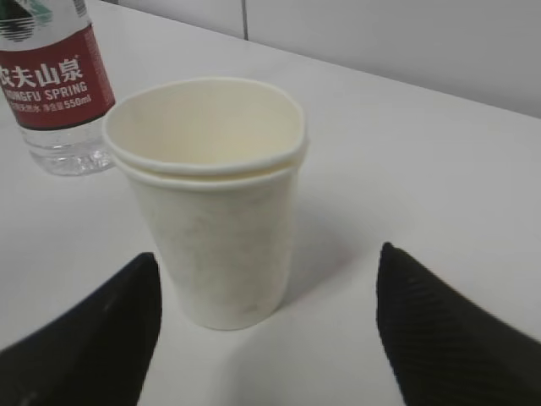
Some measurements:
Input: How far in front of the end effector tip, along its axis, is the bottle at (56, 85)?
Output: 6.0 in.
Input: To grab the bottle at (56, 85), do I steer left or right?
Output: Left.
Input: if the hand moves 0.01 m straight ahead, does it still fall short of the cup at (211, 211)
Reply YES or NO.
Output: YES.
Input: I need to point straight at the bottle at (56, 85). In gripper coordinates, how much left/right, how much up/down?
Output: Left 4.8 in, up 1.0 in.
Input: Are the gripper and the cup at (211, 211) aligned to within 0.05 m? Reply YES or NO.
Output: YES.
